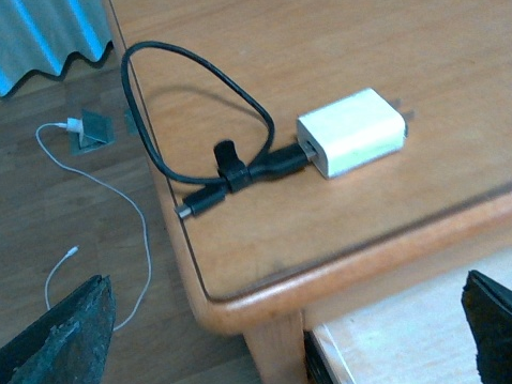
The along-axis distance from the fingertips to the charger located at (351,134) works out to 14.0 centimetres.
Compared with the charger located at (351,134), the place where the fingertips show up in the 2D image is lower.
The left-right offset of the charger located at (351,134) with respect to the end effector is 5.2 centimetres to the right.
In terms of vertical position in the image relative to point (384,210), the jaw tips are further down.
